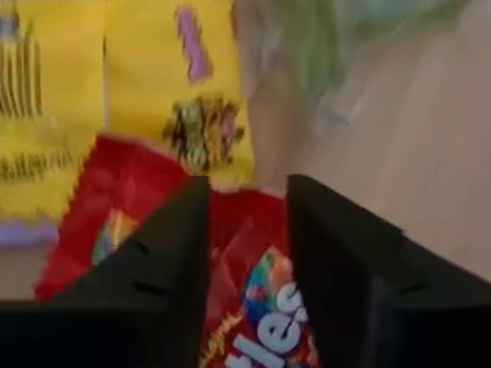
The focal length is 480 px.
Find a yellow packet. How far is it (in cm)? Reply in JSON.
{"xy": [173, 68], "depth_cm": 14.5}
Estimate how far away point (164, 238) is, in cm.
7.4
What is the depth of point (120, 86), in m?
0.142
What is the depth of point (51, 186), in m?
0.139
